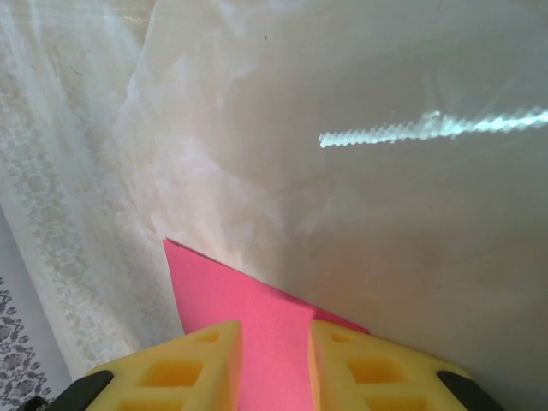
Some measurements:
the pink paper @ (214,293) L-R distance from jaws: Left by 2 cm.
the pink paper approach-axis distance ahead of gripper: 3 cm.
